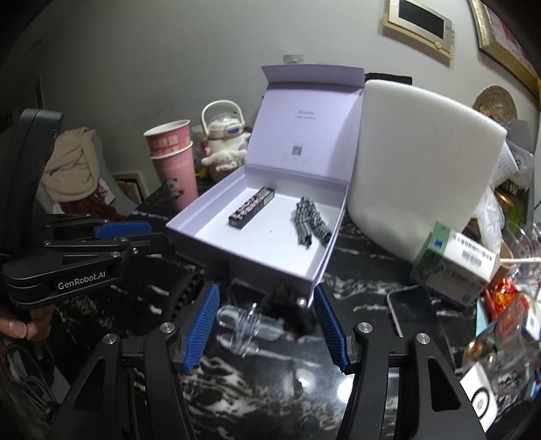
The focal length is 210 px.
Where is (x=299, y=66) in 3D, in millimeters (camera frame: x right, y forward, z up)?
(69, 333, 344)

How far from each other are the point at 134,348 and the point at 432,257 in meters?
0.30

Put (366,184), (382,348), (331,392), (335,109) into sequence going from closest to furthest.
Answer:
(382,348) < (331,392) < (366,184) < (335,109)

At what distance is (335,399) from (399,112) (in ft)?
1.16

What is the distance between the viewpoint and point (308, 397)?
156mm

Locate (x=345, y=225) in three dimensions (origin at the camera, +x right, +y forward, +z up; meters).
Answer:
(0.140, 0.352, 0.010)

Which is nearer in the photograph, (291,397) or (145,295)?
(291,397)

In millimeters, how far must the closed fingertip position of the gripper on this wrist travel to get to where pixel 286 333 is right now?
120

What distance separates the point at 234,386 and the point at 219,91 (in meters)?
0.75

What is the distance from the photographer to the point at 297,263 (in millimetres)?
292

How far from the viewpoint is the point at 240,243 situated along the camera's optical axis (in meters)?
0.33

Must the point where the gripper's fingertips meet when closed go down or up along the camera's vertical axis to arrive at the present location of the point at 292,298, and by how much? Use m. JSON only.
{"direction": "down", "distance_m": 0.034}

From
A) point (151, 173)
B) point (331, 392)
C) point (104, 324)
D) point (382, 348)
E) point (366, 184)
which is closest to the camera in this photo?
point (382, 348)

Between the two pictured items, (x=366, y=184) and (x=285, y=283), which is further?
(x=366, y=184)

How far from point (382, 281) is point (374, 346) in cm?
22.9

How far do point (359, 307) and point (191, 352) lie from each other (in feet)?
0.73

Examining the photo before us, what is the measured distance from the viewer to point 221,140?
1.320 feet

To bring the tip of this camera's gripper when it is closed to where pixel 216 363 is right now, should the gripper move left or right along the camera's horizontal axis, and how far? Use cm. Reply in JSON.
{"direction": "left", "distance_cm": 5.5}

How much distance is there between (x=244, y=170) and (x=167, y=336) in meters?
0.40

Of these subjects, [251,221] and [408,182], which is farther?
[251,221]

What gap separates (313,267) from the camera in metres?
0.28

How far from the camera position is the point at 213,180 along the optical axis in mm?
477

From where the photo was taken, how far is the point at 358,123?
33.4cm

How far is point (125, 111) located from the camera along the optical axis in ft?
2.25

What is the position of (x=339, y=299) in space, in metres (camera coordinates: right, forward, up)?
(0.092, 0.244, -0.087)

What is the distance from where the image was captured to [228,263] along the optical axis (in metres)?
0.25

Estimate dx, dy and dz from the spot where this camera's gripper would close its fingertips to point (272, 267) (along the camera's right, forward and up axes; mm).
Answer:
(5, 89, -2)
